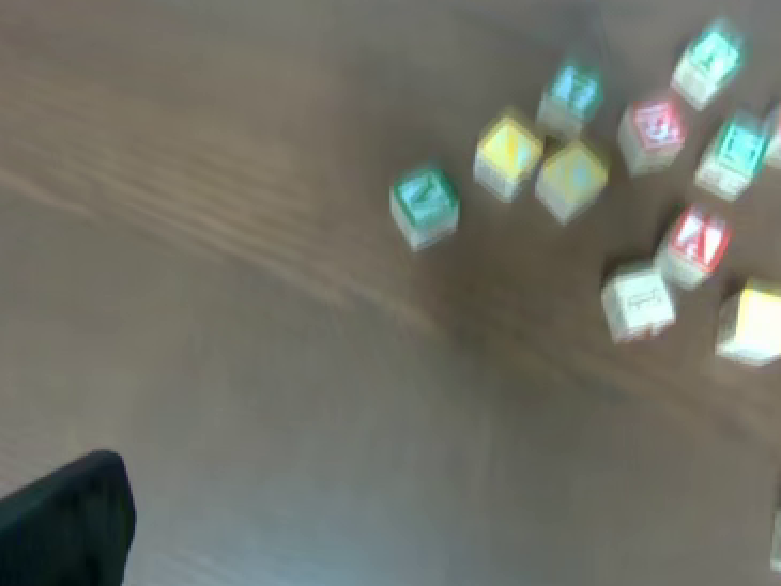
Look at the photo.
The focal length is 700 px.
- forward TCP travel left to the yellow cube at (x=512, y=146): 0.327 m.
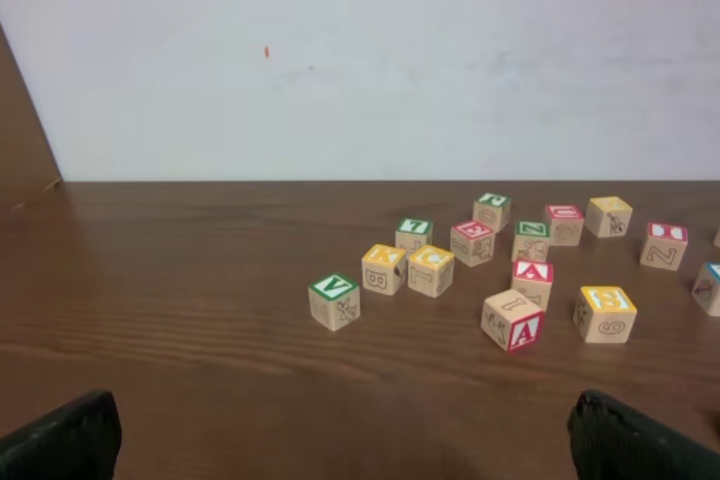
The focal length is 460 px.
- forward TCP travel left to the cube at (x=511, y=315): 0.200 m.
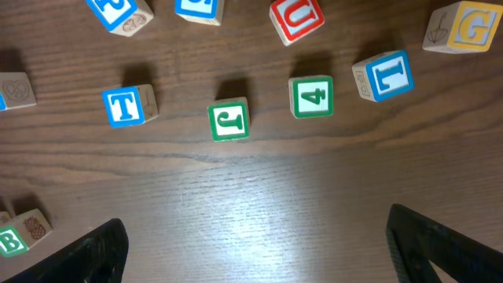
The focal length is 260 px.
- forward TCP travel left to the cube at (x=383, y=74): 0.121 m.
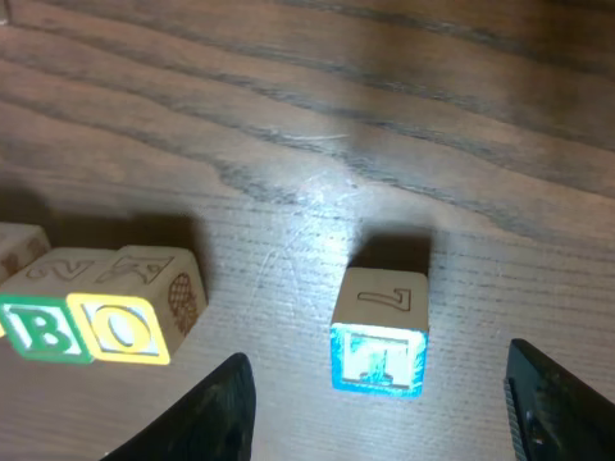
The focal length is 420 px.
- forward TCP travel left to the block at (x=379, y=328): 0.030 m.
